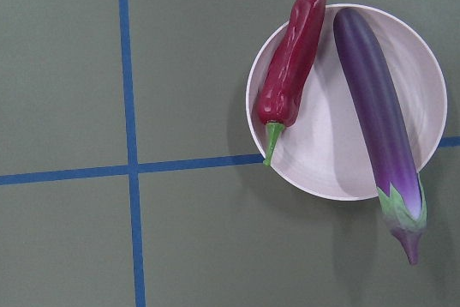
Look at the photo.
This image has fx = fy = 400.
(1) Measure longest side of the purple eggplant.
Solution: 24.4 cm
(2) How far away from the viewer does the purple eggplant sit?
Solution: 37.9 cm
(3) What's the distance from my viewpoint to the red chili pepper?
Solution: 37.6 cm
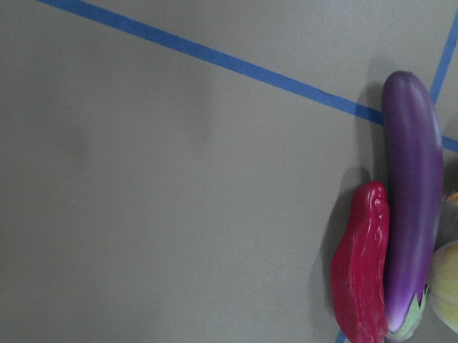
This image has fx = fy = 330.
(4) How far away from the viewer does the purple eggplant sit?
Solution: 25.3 cm
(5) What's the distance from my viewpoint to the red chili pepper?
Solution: 26.8 cm
